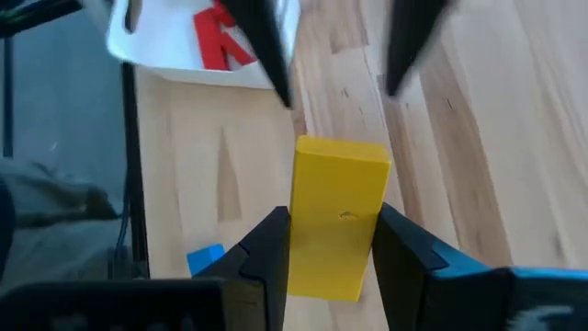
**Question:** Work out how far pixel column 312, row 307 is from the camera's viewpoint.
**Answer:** In this image, the depth of pixel column 312, row 307 is roughly 12.7 inches.

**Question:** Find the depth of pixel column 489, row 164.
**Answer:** The camera is separated from pixel column 489, row 164 by 11.8 inches.

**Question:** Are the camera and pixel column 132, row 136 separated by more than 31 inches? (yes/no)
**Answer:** No.

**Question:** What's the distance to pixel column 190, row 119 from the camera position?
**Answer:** Looking through the camera, pixel column 190, row 119 is about 15.2 inches away.

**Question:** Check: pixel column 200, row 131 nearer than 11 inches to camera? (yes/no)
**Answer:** No.

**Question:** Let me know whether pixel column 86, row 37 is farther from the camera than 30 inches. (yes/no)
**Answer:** Yes.

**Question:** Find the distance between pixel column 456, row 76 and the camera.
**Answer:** Pixel column 456, row 76 lies at roughly 12.5 inches from the camera.

